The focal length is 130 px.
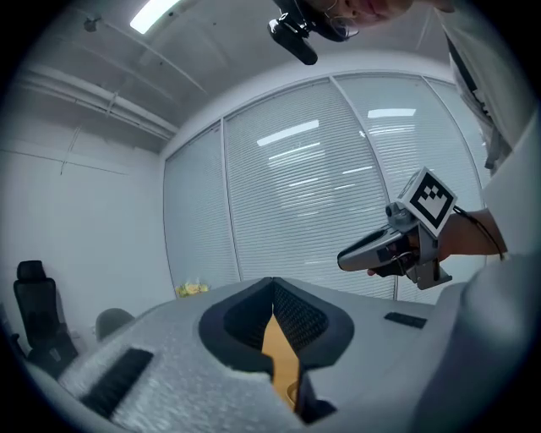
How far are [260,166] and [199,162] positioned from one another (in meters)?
0.747

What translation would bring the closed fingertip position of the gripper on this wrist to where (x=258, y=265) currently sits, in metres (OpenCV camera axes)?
(-0.110, 0.307, 0.790)

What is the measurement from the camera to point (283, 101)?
89.3 centimetres

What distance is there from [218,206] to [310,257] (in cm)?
82.8

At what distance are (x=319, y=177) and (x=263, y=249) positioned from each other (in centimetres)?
62.6

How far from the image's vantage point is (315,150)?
79.7cm

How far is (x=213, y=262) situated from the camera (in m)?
1.039

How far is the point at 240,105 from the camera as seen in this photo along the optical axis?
3.279ft

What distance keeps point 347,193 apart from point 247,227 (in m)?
0.726

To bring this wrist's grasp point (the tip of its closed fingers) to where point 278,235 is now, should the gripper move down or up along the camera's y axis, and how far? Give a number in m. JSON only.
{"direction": "down", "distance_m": 0.079}

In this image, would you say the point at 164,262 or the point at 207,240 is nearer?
the point at 207,240

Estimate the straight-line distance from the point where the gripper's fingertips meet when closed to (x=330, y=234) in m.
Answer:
0.734

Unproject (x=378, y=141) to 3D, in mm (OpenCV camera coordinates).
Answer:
(726, -512, 649)

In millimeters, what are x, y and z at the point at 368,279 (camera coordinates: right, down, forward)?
(609, 399, 642)

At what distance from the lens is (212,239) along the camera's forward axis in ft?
3.446

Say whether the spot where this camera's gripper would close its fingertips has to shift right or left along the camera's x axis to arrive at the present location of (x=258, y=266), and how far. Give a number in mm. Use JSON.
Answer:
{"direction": "left", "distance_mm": 110}

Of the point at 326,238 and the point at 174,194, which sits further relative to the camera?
the point at 174,194

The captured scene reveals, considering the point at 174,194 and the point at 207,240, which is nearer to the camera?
the point at 207,240

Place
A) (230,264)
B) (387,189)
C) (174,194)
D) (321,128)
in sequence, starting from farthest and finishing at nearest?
(174,194)
(230,264)
(321,128)
(387,189)

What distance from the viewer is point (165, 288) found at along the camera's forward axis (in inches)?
47.73

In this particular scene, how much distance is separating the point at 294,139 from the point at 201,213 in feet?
3.373

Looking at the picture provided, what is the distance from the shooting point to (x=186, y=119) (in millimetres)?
1350

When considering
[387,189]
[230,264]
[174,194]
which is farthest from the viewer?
[174,194]

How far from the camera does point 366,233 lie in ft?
2.211

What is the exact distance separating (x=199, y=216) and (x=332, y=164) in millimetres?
1207

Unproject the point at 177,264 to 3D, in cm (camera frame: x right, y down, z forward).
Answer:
(-110.5, 56.5, 124.8)

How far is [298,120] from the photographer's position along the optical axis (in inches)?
33.20
